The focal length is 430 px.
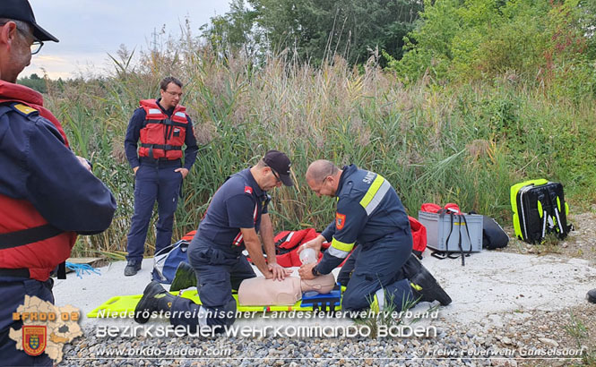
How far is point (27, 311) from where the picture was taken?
55.9 inches

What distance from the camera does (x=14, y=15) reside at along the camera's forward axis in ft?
4.62

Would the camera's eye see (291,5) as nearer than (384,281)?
No

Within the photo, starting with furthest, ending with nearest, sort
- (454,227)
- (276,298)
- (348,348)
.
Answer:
(454,227)
(276,298)
(348,348)

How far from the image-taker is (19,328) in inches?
55.6

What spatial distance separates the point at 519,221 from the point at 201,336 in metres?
3.87

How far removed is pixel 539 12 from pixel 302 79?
11.2 metres

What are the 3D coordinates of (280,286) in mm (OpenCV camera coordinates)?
(-129, 785, 3260)

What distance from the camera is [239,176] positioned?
10.4ft

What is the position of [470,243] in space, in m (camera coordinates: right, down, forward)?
(1.90, 0.65, 4.71)

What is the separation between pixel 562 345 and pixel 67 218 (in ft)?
9.68

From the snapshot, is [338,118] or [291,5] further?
[291,5]

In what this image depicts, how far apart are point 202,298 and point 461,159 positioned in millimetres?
3858

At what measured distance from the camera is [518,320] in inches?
123

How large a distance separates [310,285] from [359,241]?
20.9 inches

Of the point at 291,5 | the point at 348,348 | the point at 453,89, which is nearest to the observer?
the point at 348,348

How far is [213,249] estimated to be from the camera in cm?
319

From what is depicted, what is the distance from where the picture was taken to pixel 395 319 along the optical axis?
3.06 m

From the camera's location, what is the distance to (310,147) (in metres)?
5.08

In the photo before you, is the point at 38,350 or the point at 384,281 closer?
the point at 38,350

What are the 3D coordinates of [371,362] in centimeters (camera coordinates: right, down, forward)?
(44, 108, 258)

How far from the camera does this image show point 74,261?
4.48 m

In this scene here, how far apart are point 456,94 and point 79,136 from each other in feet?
21.9
